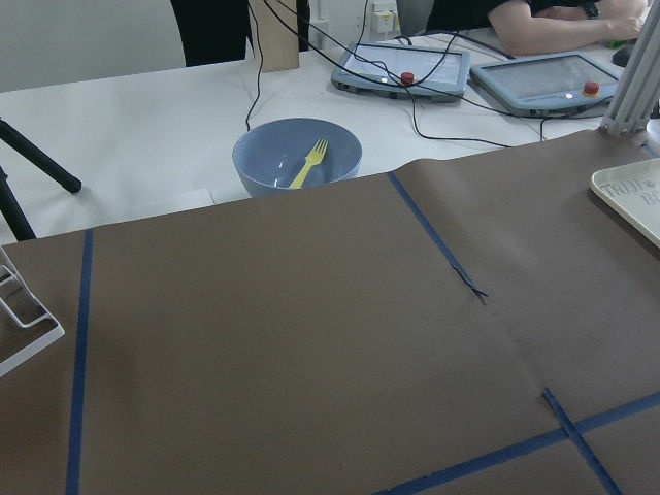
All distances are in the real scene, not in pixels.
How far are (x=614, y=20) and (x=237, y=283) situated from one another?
127.8 cm

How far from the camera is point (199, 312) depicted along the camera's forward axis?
19.47 inches

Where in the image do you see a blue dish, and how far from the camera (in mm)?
(296,161), 788 mm

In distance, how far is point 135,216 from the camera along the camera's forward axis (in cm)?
76.1

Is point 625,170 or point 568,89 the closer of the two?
point 625,170

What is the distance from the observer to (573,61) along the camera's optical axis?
1.114 m

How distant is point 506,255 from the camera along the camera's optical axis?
0.556 metres

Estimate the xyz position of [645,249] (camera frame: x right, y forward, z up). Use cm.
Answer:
(37.2, 56.5, 0.2)

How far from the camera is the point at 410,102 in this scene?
1024 mm

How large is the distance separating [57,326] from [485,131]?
0.805m

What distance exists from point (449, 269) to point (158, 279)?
0.322m

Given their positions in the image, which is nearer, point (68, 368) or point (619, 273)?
point (68, 368)

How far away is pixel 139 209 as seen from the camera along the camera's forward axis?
0.771 metres

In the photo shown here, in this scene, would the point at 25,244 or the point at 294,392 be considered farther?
the point at 25,244

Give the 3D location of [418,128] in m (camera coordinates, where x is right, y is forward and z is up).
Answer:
(0.174, 0.952, 0.242)

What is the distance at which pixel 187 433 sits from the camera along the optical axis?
0.403 m

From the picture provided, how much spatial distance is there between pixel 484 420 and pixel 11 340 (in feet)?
1.463

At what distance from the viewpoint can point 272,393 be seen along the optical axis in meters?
0.430
